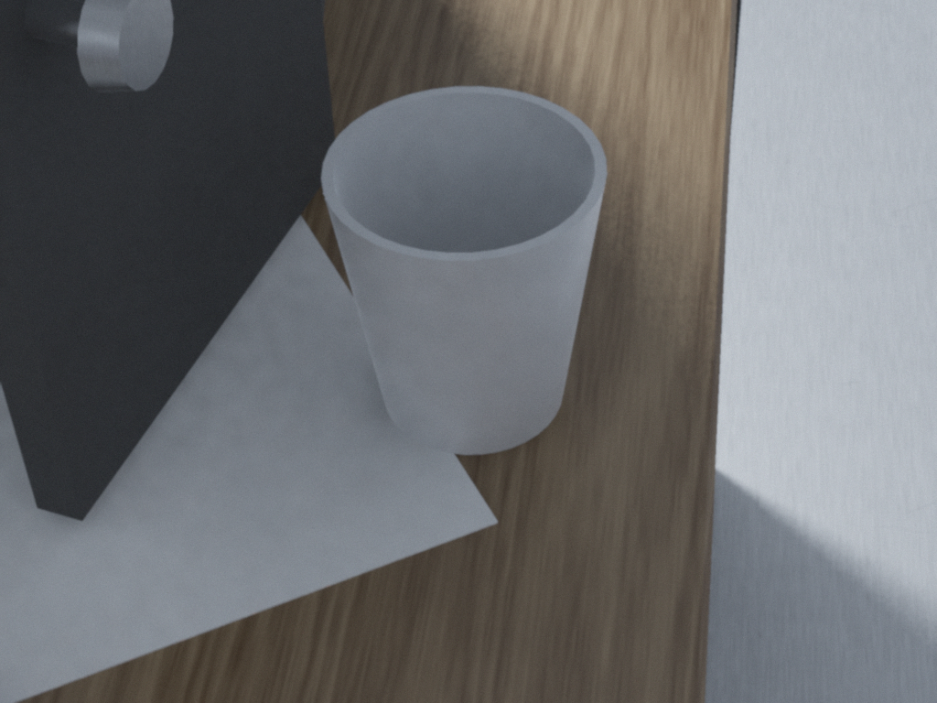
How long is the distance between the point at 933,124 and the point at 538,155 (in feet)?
4.41

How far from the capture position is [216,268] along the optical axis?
1.730 feet

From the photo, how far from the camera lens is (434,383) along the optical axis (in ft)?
1.57

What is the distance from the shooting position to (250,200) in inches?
21.21

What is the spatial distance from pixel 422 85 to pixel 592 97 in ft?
0.20

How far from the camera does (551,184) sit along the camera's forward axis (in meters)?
0.49

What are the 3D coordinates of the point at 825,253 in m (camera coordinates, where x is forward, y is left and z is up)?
(1.620, -0.319, 0.088)

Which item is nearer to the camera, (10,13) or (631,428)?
(10,13)

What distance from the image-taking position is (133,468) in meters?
0.50

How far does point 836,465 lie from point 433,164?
0.99 metres

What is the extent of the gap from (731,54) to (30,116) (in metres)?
0.30

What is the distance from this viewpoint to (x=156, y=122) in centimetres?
47.3

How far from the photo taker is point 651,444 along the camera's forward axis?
50.3 centimetres

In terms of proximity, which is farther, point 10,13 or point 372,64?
point 372,64

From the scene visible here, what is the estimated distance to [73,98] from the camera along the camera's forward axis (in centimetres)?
43.2

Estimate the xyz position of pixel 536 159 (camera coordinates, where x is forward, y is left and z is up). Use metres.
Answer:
(0.495, -0.019, 0.052)

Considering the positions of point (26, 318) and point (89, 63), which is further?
point (26, 318)

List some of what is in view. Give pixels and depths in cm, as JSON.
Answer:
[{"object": "cup", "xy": [476, 312], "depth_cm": 45.5}]
